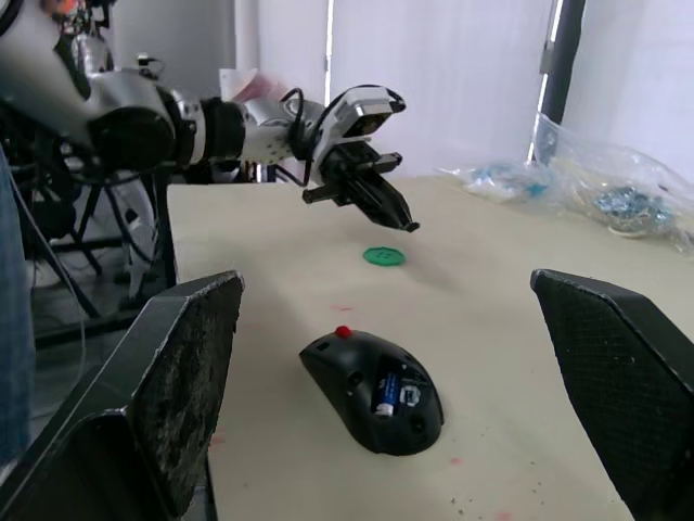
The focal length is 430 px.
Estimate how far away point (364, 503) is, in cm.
20.8
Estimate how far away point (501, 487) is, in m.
0.220
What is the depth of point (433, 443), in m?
0.244
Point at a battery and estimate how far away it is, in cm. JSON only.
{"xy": [381, 399], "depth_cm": 24.7}
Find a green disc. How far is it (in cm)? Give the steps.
Pixel: (384, 256)
Endpoints: (363, 256), (405, 256)
Size in the image = 405 - 363 = 42 px
Real size ~ 4.8 cm
Depth = focal length * real size / size in the image = 430 * 4.8 / 42 = 49.1 cm
